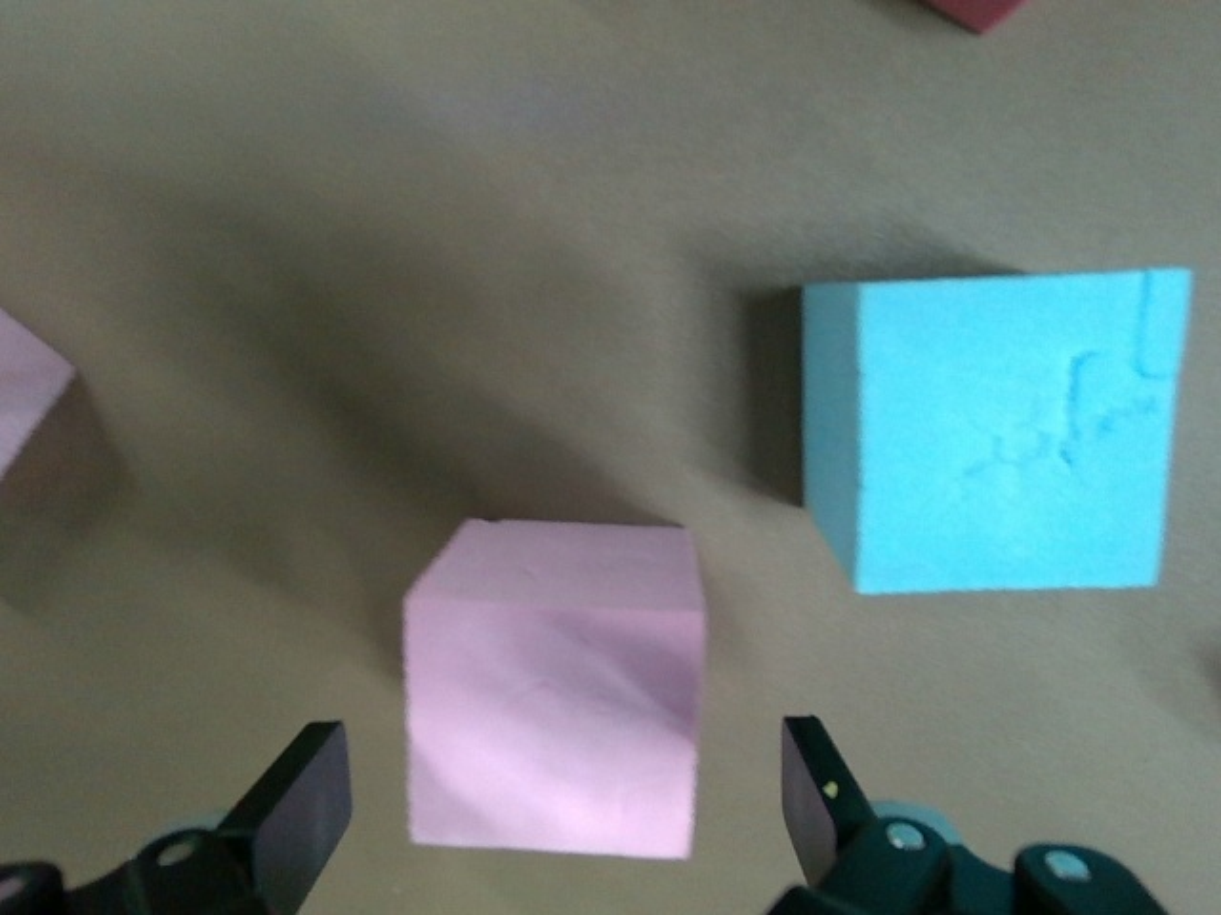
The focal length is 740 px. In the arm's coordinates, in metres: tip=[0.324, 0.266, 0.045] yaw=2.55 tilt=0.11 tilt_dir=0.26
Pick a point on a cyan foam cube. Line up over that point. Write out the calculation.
Cyan foam cube: at (989, 414)
Spot straight below the gripper: (566, 729)
Offset right in the image ≈ 0.082 m
Offset up in the image ≈ 0.071 m
Image right, in the arm's axes = (cos(yaw), sin(yaw)) = (cos(2.55), sin(2.55)) = (-0.830, 0.558)
Image up, in the arm's axes = (-sin(yaw), cos(yaw)) = (-0.558, -0.830)
Move = offset right × image right + offset up × image up = 0.082 × (-0.830, 0.558) + 0.071 × (-0.558, -0.830) = (-0.108, -0.013) m
New position = tip + move = (0.324, 0.266) + (-0.108, -0.013) = (0.216, 0.253) m
Distance to move = √((-0.108)² + (-0.013)²) = 0.109 m
Lined up before moving (within 0.02 m)? 0.109 ≥ 0.02, so no
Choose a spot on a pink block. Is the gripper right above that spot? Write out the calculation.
Pink block: at (558, 633)
Spot straight below the gripper: (566, 729)
Offset right in the image ≈ 0.000 m
Offset up in the image ≈ 0.027 m
Image right, in the arm's axes = (cos(yaw), sin(yaw)) = (cos(2.55), sin(2.55)) = (-0.830, 0.558)
Image up, in the arm's axes = (-sin(yaw), cos(yaw)) = (-0.558, -0.830)
Move = offset right × image right + offset up × image up = 0.000 × (-0.830, 0.558) + 0.027 × (-0.558, -0.830) = (-0.015, -0.022) m
New position = tip + move = (0.324, 0.266) + (-0.015, -0.022) = (0.309, 0.244) m
Distance to move = √((-0.015)² + (-0.022)²) = 0.027 m
Lined up (within 0.02 m)? 0.027 ≥ 0.02, so no
